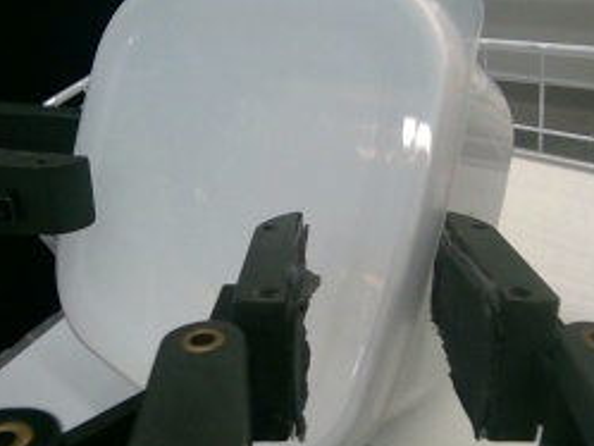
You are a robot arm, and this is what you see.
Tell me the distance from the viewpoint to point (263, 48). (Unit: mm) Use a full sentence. The range from the camera to point (263, 48) is 171mm.
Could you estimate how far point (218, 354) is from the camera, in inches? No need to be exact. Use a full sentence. From where the picture was taken, point (218, 354) is about 3in away.
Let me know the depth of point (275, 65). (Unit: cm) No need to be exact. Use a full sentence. Point (275, 65) has a depth from the camera of 17cm.
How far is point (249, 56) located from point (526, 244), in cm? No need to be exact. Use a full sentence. The distance from point (249, 56) to point (526, 244) is 12cm.
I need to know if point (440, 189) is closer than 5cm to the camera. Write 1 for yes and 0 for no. 0
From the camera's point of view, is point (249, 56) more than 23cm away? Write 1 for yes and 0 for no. 0
